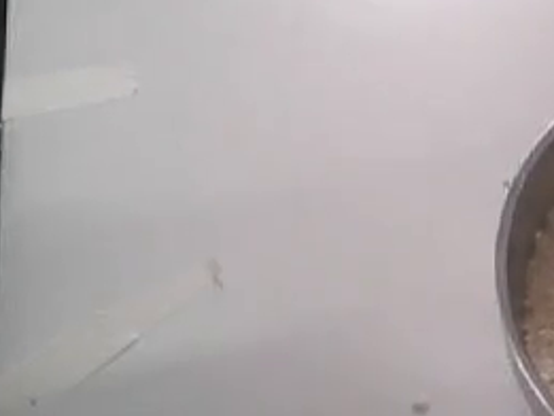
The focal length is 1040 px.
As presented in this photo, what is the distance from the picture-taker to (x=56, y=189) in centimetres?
38.8

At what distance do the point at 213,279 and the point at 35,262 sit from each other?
0.212 ft

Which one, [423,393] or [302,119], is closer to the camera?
[423,393]

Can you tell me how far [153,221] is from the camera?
0.369 m

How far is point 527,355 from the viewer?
0.806ft

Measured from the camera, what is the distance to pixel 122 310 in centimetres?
34.8

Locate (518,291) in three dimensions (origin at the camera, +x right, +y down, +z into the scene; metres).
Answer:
(0.061, 0.021, 0.261)

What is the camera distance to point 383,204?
0.353 meters

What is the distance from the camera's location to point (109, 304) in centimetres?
35.1

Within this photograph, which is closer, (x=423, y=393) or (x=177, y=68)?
(x=423, y=393)

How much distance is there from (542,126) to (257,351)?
12.6cm

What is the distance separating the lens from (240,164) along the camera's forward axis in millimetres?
377

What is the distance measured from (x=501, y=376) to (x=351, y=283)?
5.9cm

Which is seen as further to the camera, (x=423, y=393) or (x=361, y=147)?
(x=361, y=147)

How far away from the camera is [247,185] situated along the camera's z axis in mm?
370

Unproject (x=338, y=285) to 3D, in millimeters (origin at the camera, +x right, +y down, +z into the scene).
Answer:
(20, 25, 336)

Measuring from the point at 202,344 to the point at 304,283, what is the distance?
0.038m
